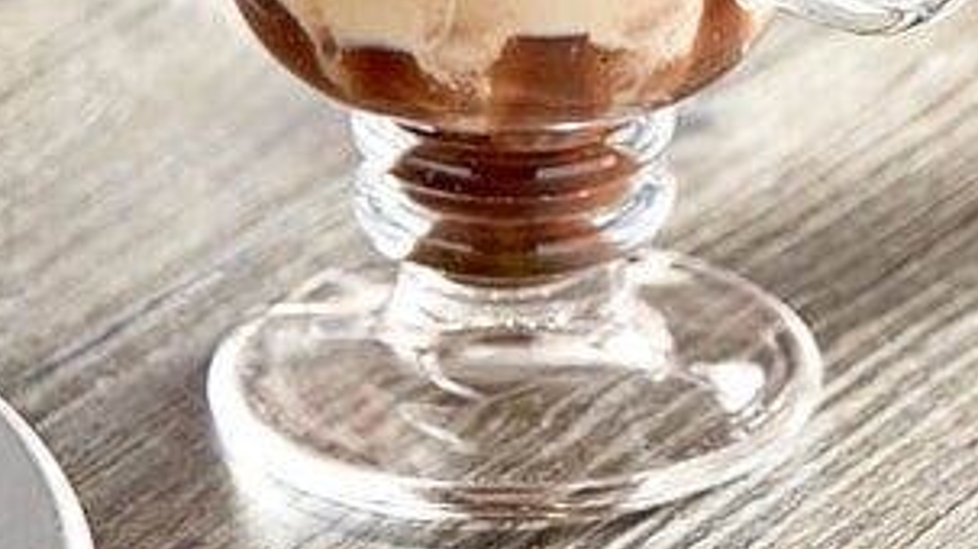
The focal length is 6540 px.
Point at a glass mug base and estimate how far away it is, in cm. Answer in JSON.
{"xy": [518, 389], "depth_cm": 78.1}
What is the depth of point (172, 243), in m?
0.811
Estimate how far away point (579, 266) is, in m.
0.785
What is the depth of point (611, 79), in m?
0.754
